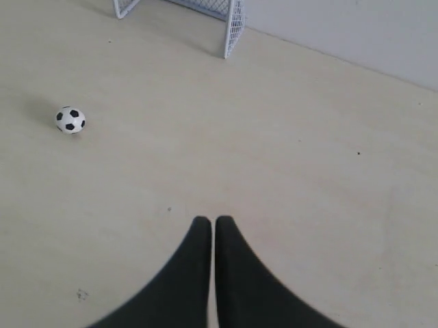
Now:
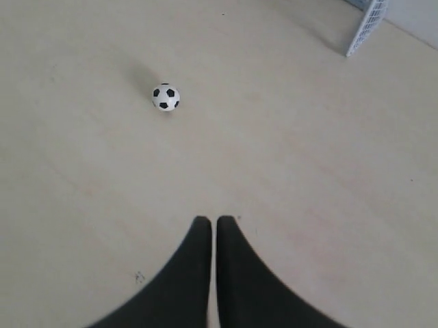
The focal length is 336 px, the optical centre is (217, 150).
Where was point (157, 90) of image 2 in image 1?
[60, 114]
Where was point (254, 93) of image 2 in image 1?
[155, 102]
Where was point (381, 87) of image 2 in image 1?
[258, 78]
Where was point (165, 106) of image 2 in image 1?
[72, 127]
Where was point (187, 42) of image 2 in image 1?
[80, 70]
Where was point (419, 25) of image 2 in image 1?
[273, 26]
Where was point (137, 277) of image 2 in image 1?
[79, 295]
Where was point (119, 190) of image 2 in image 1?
[40, 219]
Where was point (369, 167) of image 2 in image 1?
[266, 140]
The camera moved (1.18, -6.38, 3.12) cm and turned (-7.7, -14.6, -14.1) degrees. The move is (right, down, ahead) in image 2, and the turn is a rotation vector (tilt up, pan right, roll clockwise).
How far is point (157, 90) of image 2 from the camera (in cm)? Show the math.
In image 1: (60, 114)
Lens distortion: small
With the camera's turn undone = (60, 114) rotated by (7.7, 14.6, 14.1) degrees = (169, 47)
Parallax in y = 47 - 90 = -43 px
Pixels from centre = 47 - 150 = -103 px
Depth = (focal length * move down - pixels from centre * move ahead) / parallax = (336 * (-6.38) - (-103) * 3.12) / (-43) = (-2143.68 - (-321.36)) / (-43) = -1822.32 / (-43) = 42.4 cm
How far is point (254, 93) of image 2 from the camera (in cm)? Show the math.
In image 1: (155, 102)
Lens distortion: small
With the camera's turn undone = (155, 102) rotated by (7.7, 14.6, 14.1) degrees = (260, 52)
Parallax in y = 52 - 93 = -41 px
Pixels from centre = 52 - 150 = -98 px
Depth = (focal length * move down - pixels from centre * move ahead) / parallax = (336 * (-6.38) - (-98) * 3.12) / (-41) = (-2143.68 - (-305.76)) / (-41) = -1837.92 / (-41) = 44.8 cm
